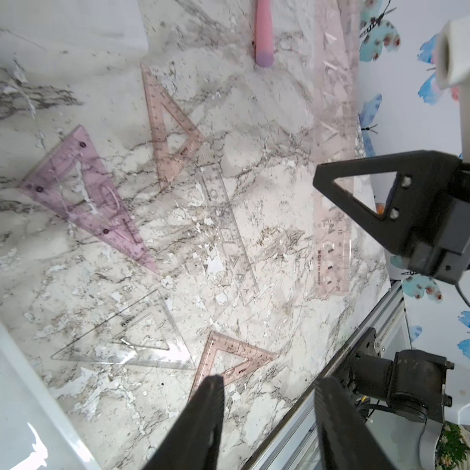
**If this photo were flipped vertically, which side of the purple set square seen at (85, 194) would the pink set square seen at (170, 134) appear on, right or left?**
Right.

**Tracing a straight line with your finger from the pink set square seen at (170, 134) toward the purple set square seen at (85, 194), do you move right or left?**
Left.

